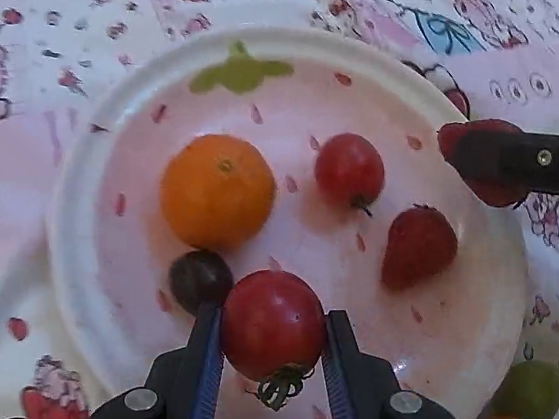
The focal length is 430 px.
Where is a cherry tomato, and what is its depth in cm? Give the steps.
Location: (348, 168)
Edge pixels: (349, 132), (349, 208)
Size in the image = 208 - 132 = 76 px
Real size ≈ 3.1 cm
Distance = focal length × real size / size in the image = 430 × 3.1 / 76 = 17.5 cm
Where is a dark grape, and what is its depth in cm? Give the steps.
Location: (198, 280)
Edge pixels: (172, 295), (228, 267)
Size in the image = √((228 - 172)² + (295 - 267)²) = 63 px
Real size ≈ 2.3 cm
Distance = focal length × real size / size in the image = 430 × 2.3 / 63 = 15.7 cm
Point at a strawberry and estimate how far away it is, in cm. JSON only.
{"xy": [418, 248], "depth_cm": 16.6}
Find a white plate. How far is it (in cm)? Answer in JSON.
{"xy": [102, 157], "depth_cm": 15.2}
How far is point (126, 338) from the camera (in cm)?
13.0
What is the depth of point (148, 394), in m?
0.078
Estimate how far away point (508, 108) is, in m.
0.217
